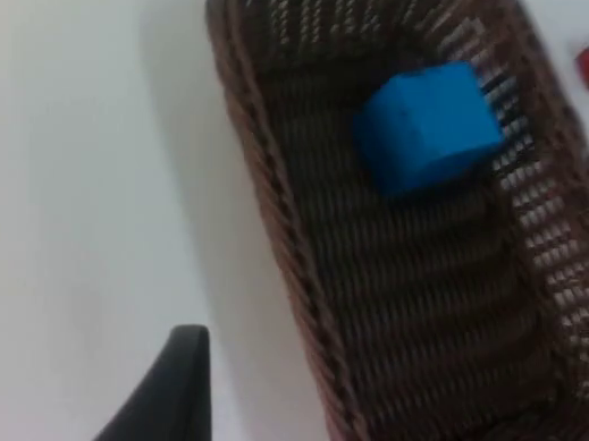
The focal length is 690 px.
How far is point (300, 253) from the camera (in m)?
0.31
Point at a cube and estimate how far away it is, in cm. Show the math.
Location: (428, 127)
Edges: (362, 161), (485, 96)
Span in pixels = √((485 − 362)² + (161 − 96)²) = 139 px
Actual span ≈ 7.4 cm
Depth = focal length × actual span ÷ span in pixels = 690 × 7.4 ÷ 139 = 36.7 cm
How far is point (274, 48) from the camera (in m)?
0.40
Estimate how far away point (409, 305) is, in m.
0.38
